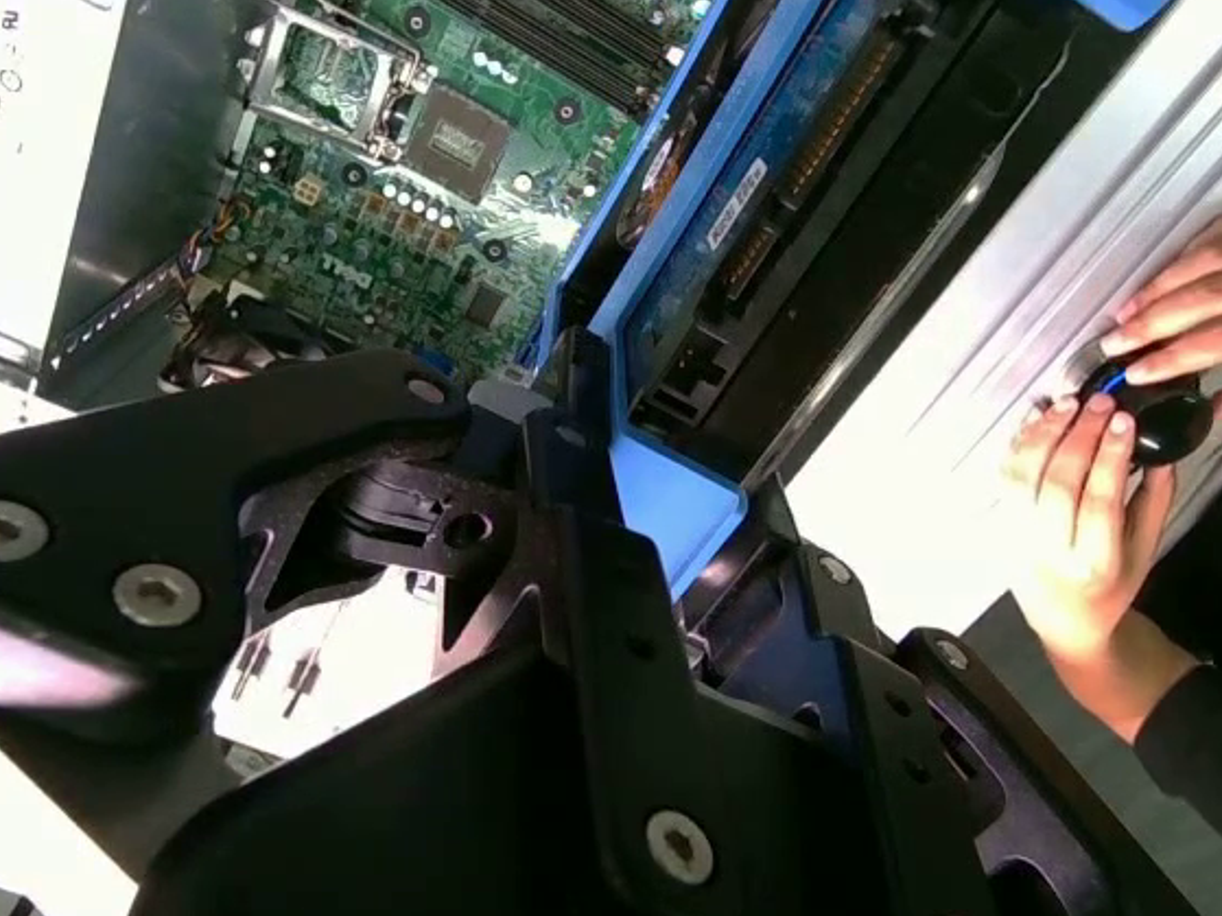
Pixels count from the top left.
Would the small chip located at column 457, row 141 go between two walls 0.076 m apart? (Y/N) Answer: Y
how far away is the small chip located at column 457, row 141 from the camera in this shot
Measure in m. Digits only. Answer: 0.403
